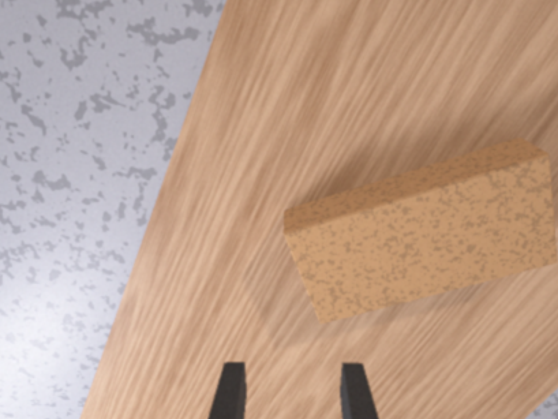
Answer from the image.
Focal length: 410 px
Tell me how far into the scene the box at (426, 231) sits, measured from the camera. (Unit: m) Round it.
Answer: around 0.19 m
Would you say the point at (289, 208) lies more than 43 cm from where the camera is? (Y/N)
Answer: N
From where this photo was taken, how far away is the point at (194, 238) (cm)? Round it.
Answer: around 22 cm
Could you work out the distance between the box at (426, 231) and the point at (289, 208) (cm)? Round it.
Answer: around 7 cm
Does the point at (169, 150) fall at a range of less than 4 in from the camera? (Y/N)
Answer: N
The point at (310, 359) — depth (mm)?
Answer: around 262 mm
